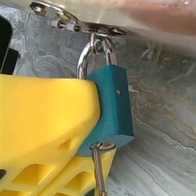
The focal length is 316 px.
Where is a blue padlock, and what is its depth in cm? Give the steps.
Location: (112, 115)
Opposite edges: (105, 37), (105, 152)
Span in pixels = 152 − 37 = 115 px
Real span ≈ 3.9 cm
Depth = focal length × real span ÷ span in pixels = 316 × 3.9 ÷ 115 = 10.7 cm
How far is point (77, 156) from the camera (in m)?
0.107
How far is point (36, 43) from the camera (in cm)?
27.0
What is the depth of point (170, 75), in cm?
15.7
